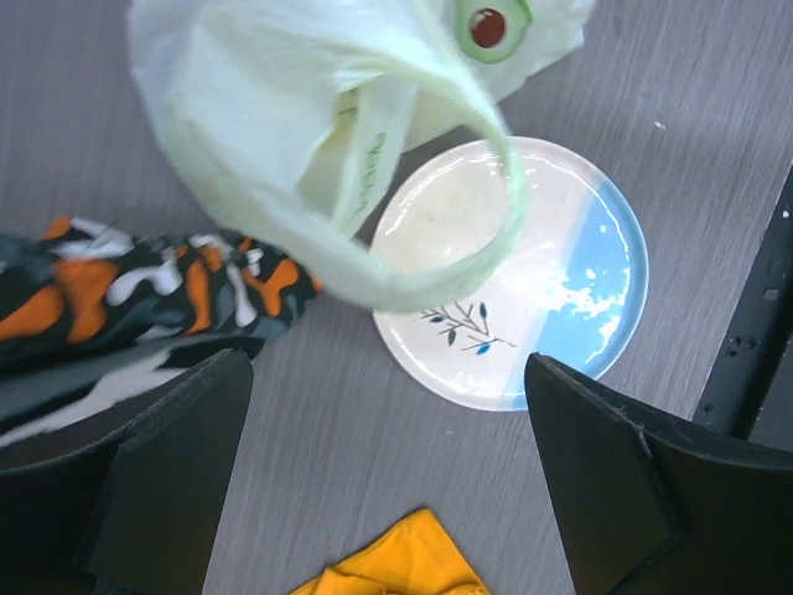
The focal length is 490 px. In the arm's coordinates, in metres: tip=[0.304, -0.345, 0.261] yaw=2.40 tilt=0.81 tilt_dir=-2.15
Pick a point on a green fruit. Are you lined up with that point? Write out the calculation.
Green fruit: at (491, 27)
Spot straight below the gripper: (441, 300)
Gap right in the image ~ 0.035 m
Gap up in the image ~ 0.168 m
Image right, in the arm's axes = (cos(yaw), sin(yaw)) = (cos(2.40), sin(2.40)) = (-0.737, 0.675)
Image up, in the arm's axes = (-sin(yaw), cos(yaw)) = (-0.675, -0.737)
Move = gap right * image right + gap up * image up = 0.035 * (-0.737, 0.675) + 0.168 * (-0.675, -0.737) = (-0.139, -0.100) m
Goal = tip + move = (0.304, -0.345) + (-0.139, -0.100) = (0.165, -0.445) m
Distance to move = sqrt((-0.139)**2 + (-0.100)**2) = 0.171 m
Lined up (within 0.02 m)? 0.171 >= 0.02, so no
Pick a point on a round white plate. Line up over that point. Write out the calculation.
Round white plate: at (565, 298)
Spot straight below the gripper: (441, 300)
Gap right in the image ~ 0.095 m
Gap up in the image ~ 0.003 m
Image right, in the arm's axes = (cos(yaw), sin(yaw)) = (cos(2.40), sin(2.40)) = (-0.737, 0.675)
Image up, in the arm's axes = (-sin(yaw), cos(yaw)) = (-0.675, -0.737)
Move = gap right * image right + gap up * image up = 0.095 * (-0.737, 0.675) + 0.003 * (-0.675, -0.737) = (-0.072, 0.062) m
Goal = tip + move = (0.304, -0.345) + (-0.072, 0.062) = (0.232, -0.283) m
Distance to move = sqrt((-0.072)**2 + 0.062**2) = 0.095 m
Lined up before moving (within 0.02 m)? 0.095 >= 0.02, so no
